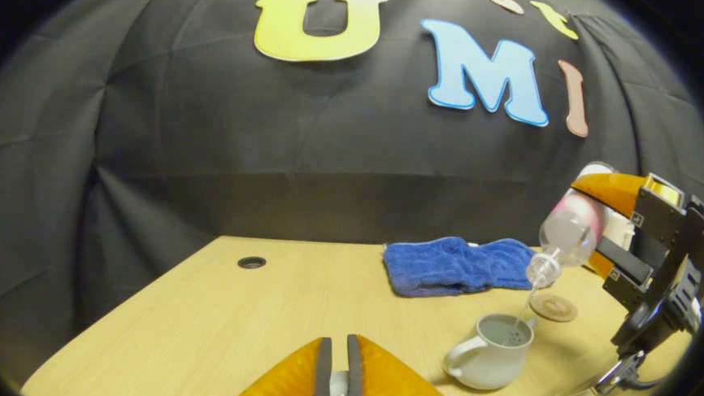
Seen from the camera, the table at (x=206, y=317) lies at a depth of 27 centimeters.
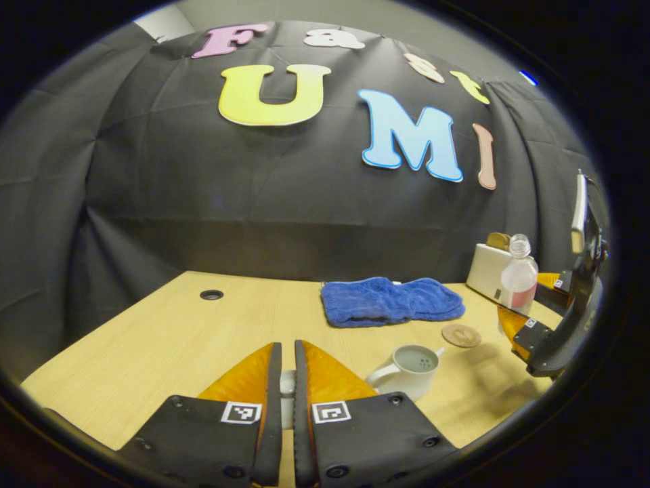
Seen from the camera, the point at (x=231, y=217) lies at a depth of 55 centimeters.
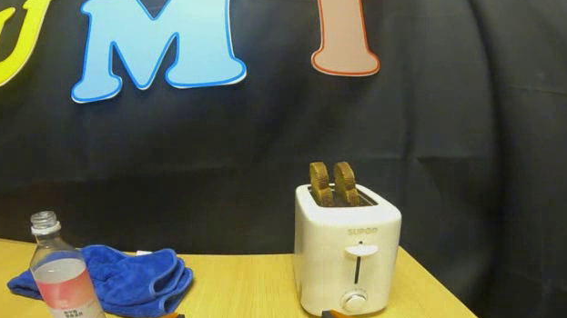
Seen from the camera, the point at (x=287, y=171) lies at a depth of 55 centimeters.
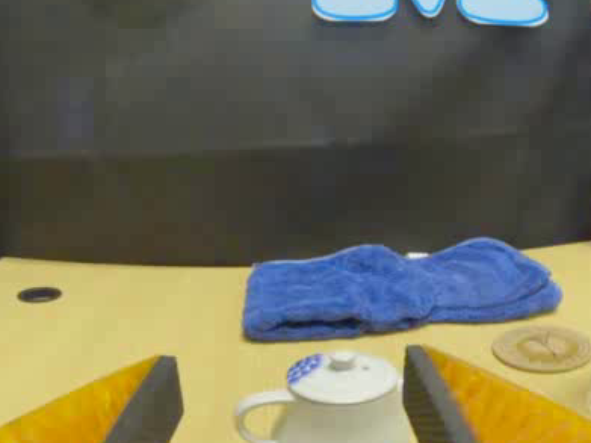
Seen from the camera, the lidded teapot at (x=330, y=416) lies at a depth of 25 centimeters.
